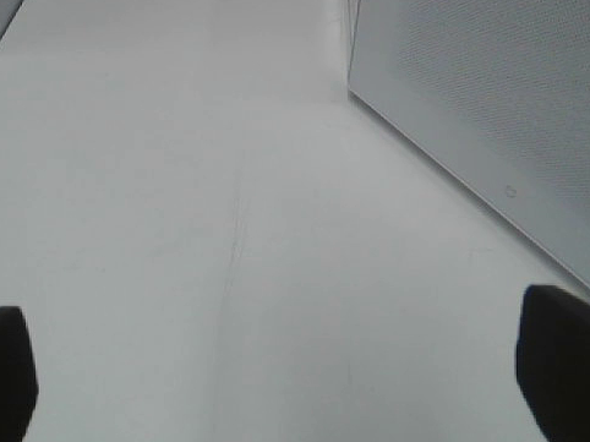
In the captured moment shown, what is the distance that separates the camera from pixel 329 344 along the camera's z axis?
15.95 inches

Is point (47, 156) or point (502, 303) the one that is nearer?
point (502, 303)

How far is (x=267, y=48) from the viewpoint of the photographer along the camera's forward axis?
2.037 ft

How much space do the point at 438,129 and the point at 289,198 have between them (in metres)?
0.132

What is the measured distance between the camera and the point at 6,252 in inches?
17.59

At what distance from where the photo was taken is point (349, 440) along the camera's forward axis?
1.201 feet

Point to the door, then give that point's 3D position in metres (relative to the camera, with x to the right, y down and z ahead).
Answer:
(528, 85), at (0.147, -0.086, 0.384)

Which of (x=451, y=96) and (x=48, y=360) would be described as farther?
(x=451, y=96)

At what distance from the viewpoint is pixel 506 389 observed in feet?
1.277

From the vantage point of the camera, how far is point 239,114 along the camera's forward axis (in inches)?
21.78

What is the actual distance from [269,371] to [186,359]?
0.055 metres

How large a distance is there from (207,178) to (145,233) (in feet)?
0.239

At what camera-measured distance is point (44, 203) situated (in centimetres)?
47.8

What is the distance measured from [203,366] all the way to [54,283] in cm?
12.8

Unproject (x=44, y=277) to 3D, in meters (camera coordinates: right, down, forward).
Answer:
(-0.179, 0.040, 0.433)

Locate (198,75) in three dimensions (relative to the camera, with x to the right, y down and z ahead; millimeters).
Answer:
(-95, -144, 590)

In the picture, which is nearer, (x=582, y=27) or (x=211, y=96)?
(x=582, y=27)

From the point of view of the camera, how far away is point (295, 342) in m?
0.406
